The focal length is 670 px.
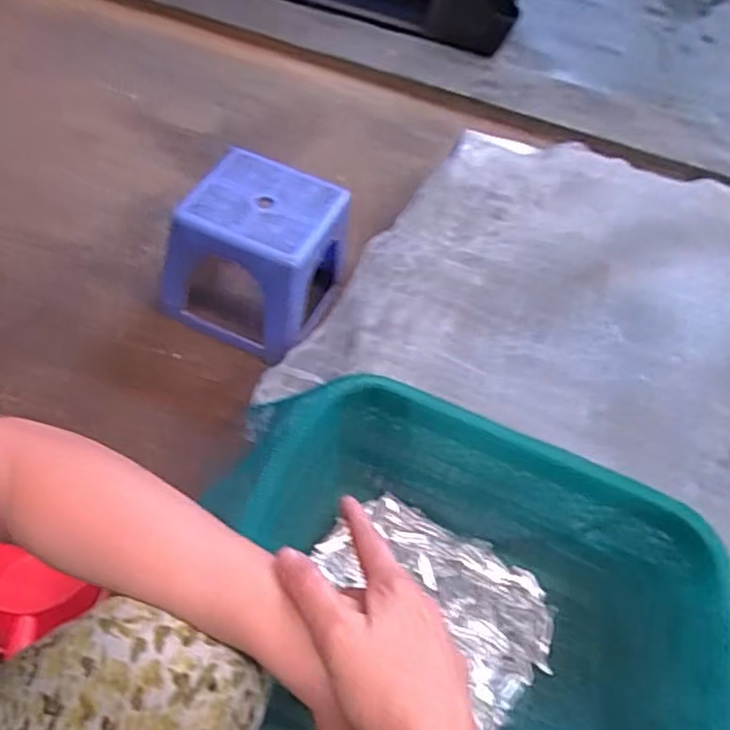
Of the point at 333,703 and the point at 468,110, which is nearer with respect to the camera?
the point at 333,703

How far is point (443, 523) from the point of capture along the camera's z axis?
82.4 centimetres

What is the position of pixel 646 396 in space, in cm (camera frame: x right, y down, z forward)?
(40.5, 4.9, 103.4)

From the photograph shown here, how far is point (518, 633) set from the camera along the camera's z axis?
29.78 inches

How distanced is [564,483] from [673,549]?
0.124 metres

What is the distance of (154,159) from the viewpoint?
1395 millimetres

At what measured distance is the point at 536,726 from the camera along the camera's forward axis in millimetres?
698

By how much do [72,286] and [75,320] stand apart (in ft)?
0.241

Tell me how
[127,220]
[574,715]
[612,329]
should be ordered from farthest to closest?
[127,220] → [612,329] → [574,715]

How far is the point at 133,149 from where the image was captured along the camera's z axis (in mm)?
1399

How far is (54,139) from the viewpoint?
1.404 metres

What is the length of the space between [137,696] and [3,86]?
1611 millimetres

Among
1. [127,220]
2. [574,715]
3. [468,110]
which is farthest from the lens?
[468,110]

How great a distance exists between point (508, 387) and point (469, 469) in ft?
0.804

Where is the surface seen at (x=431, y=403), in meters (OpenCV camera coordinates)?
(0.070, 0.043, 0.746)

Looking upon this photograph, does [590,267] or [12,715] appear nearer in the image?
[12,715]

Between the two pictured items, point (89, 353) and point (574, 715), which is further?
point (89, 353)

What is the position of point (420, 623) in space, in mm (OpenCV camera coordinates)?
(25, 118, 302)

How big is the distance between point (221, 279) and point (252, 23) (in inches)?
44.27

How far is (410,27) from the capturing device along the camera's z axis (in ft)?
6.313

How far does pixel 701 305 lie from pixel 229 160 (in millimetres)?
807

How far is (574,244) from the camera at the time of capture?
3.827ft

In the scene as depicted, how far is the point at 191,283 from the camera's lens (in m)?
1.155
